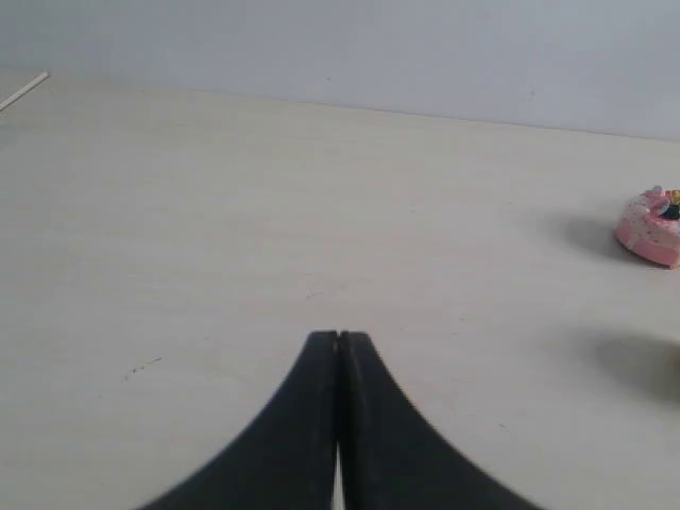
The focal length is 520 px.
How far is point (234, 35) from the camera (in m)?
0.594
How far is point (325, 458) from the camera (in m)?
0.070
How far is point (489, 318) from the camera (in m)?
0.346
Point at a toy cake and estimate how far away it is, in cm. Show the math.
Location: (649, 226)
Edges: (647, 190), (647, 260)
Size in pixels = 260 - 190 = 70 px
True size ≈ 5.6 cm
Distance from the camera = focal length * true size / size in pixels = 520 * 5.6 / 70 = 41.6 cm
